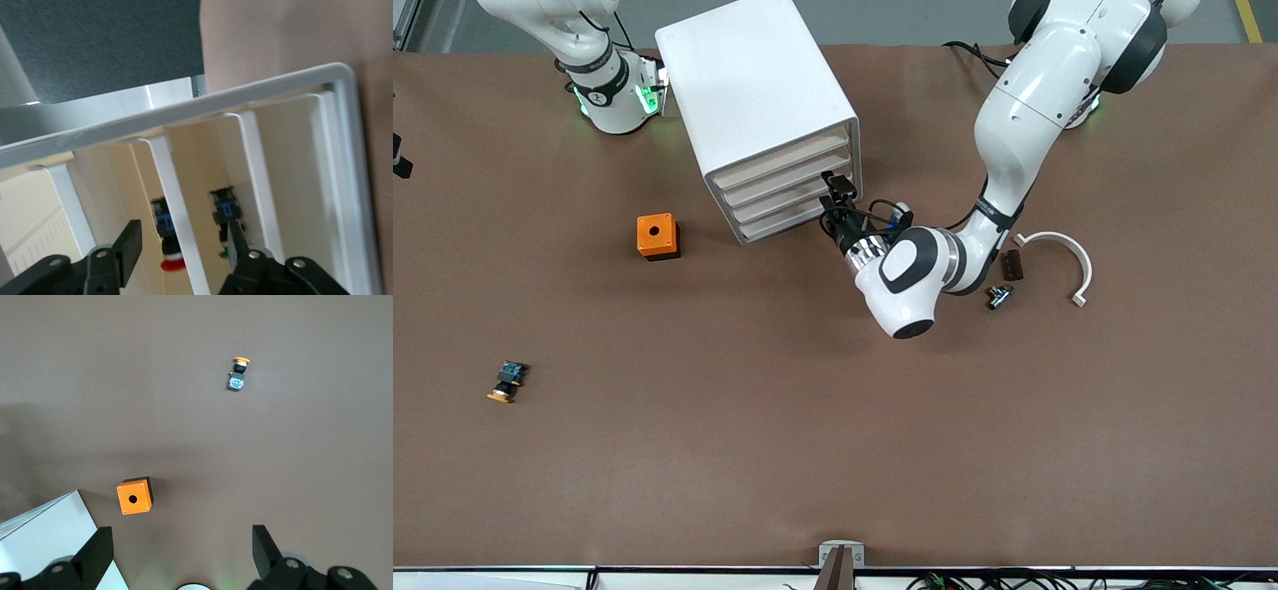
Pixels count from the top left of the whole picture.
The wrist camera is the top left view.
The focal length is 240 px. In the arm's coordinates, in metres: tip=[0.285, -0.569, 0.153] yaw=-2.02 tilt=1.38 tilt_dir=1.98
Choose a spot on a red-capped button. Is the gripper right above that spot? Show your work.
Red-capped button: pixel (167, 237)
Spot straight below the gripper: (359, 184)
Offset right in the image ~ -0.038 m
Offset up in the image ~ -0.098 m
Image right, in the arm's axes = (cos(yaw), sin(yaw)) = (cos(-2.02), sin(-2.02)) = (-0.434, -0.901)
Image up, in the arm's axes = (-sin(yaw), cos(yaw)) = (0.901, -0.434)
Move = offset right * image right + offset up * image up = -0.038 * (-0.434, -0.901) + (-0.098) * (0.901, -0.434) = (-0.072, 0.077) m
Target = tip + move = (0.285, -0.569) + (-0.072, 0.077) = (0.213, -0.492) m
Distance to move = sqrt((-0.072)**2 + 0.077**2) = 0.105 m
Lined up (within 0.02 m)? 0.105 >= 0.02, so no
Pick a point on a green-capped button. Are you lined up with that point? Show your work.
Green-capped button: pixel (225, 214)
Spot straight below the gripper: (359, 184)
Offset right in the image ~ -0.044 m
Offset up in the image ~ -0.101 m
Image right, in the arm's axes = (cos(yaw), sin(yaw)) = (cos(-2.02), sin(-2.02)) = (-0.434, -0.901)
Image up, in the arm's axes = (-sin(yaw), cos(yaw)) = (0.901, -0.434)
Move = offset right * image right + offset up * image up = -0.044 * (-0.434, -0.901) + (-0.101) * (0.901, -0.434) = (-0.072, 0.083) m
Target = tip + move = (0.285, -0.569) + (-0.072, 0.083) = (0.213, -0.486) m
Distance to move = sqrt((-0.072)**2 + 0.083**2) = 0.110 m
Lined up (within 0.02 m)? 0.110 >= 0.02, so no
